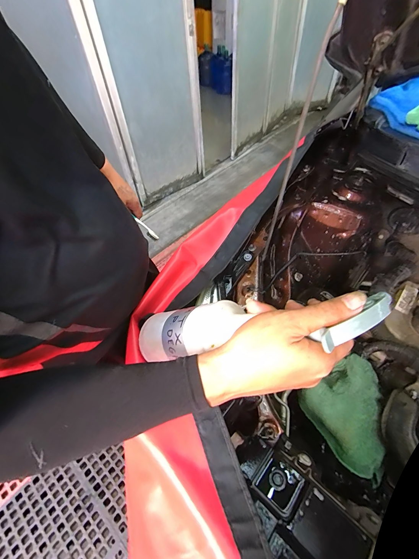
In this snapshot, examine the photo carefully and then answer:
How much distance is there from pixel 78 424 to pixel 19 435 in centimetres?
4.3

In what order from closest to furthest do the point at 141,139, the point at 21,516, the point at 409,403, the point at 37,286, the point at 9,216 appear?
the point at 9,216, the point at 37,286, the point at 409,403, the point at 21,516, the point at 141,139

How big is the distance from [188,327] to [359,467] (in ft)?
1.36

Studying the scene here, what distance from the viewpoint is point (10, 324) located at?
251 mm

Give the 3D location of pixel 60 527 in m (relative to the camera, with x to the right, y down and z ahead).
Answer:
(-0.493, 0.822, 0.839)

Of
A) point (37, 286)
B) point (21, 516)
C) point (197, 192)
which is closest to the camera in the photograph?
point (37, 286)

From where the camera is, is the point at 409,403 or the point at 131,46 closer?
the point at 409,403

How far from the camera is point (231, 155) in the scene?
2.28 m

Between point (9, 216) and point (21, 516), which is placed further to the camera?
point (21, 516)

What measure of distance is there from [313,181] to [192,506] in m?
0.68

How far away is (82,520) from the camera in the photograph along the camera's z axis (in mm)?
848

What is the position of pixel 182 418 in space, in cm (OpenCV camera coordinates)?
(-3.7, 19.2, 34.8)

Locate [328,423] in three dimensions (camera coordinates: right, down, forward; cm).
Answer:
(23.0, 27.6, 48.7)

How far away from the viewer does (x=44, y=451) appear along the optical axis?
0.21 meters

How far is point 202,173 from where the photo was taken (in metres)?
2.11

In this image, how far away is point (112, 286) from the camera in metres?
0.31

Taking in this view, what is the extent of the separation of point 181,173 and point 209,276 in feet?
5.61

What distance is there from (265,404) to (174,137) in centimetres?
184.4

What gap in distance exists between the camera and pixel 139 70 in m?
1.42

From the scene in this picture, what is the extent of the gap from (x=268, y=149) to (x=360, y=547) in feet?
8.74

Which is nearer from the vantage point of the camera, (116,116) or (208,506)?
(208,506)

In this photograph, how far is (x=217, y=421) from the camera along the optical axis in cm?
34.9

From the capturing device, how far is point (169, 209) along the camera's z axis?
2.00 m
